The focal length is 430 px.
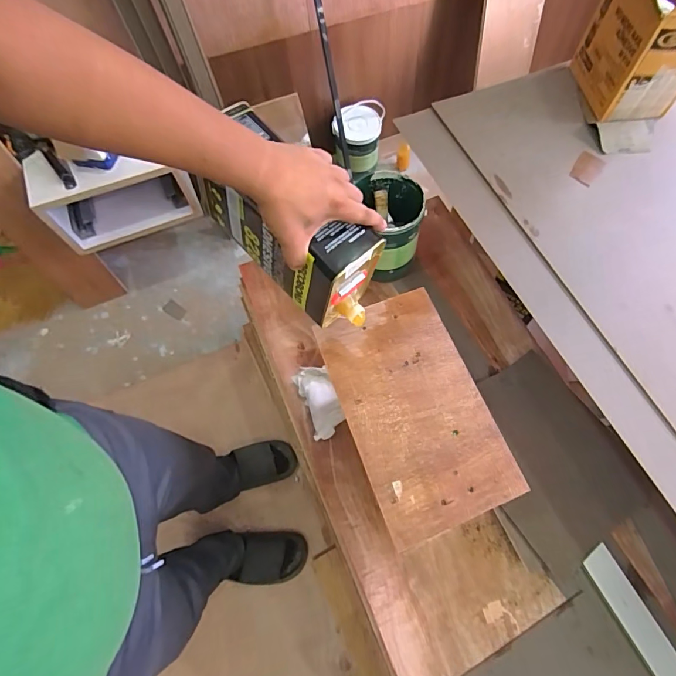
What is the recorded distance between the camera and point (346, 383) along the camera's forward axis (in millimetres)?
646

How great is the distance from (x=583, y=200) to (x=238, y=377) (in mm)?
1050

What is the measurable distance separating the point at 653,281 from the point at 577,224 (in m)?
0.179

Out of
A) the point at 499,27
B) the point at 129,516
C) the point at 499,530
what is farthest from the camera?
the point at 499,27

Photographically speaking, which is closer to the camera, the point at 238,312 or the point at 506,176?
the point at 506,176

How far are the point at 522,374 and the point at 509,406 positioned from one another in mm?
80

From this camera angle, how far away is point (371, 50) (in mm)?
1471

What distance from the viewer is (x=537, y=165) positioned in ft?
2.852

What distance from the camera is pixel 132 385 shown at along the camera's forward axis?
1.379 metres

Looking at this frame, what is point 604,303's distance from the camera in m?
0.760

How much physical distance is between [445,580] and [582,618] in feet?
0.835

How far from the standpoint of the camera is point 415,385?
2.092 feet

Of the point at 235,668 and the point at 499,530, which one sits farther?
the point at 235,668

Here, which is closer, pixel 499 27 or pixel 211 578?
pixel 211 578

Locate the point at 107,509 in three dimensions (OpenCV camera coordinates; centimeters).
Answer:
(-16.6, 12.5, 33.7)

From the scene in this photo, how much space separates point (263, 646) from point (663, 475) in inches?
38.38

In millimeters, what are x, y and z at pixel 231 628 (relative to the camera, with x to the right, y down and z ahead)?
(-247, 699, 1086)

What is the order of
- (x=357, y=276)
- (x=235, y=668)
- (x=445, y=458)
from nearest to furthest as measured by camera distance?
(x=357, y=276)
(x=445, y=458)
(x=235, y=668)

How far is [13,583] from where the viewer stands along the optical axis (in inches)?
9.84

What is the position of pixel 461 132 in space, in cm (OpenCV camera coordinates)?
(27.6, -45.3, 90.2)

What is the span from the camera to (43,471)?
29.4 centimetres

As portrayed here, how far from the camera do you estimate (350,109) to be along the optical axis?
58.56 inches

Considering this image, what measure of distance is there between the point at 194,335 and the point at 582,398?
114.4cm
